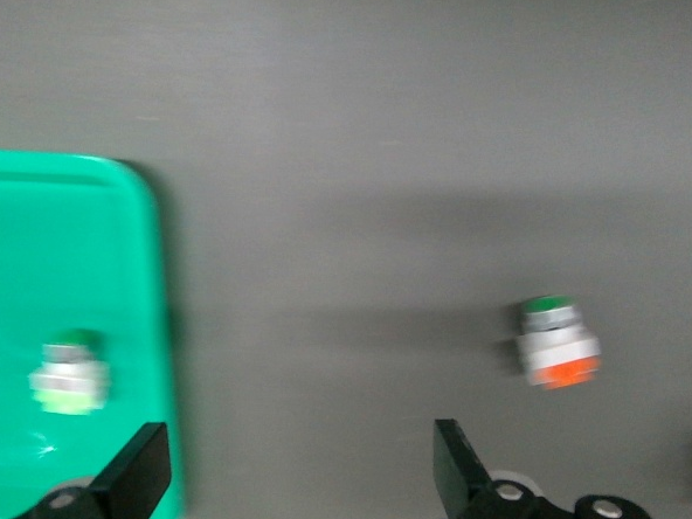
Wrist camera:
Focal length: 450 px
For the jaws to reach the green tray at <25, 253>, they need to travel 226 millimetres to the left, 67 millimetres up and 187 millimetres forward.
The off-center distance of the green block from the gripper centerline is 193 millimetres to the left.
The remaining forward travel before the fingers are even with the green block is 182 millimetres.
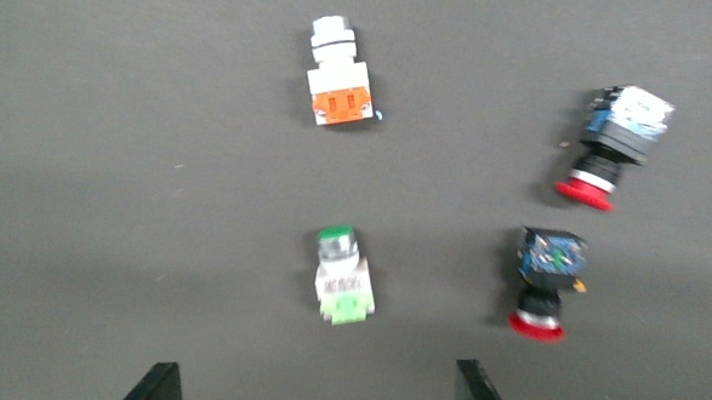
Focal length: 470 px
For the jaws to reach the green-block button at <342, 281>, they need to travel 5 millimetres to the right, 3 millimetres up and 159 millimetres forward.
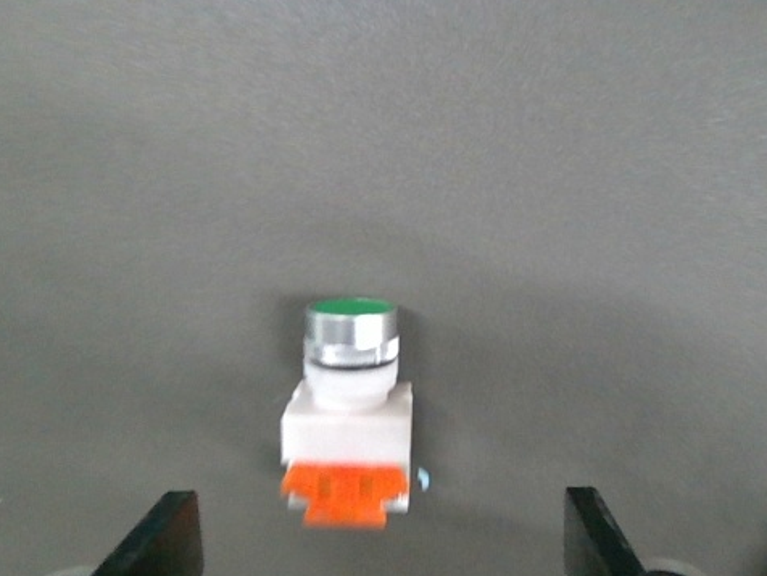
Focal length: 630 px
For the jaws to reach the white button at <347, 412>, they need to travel 12 millimetres to the left, 27 millimetres up and 17 millimetres forward.
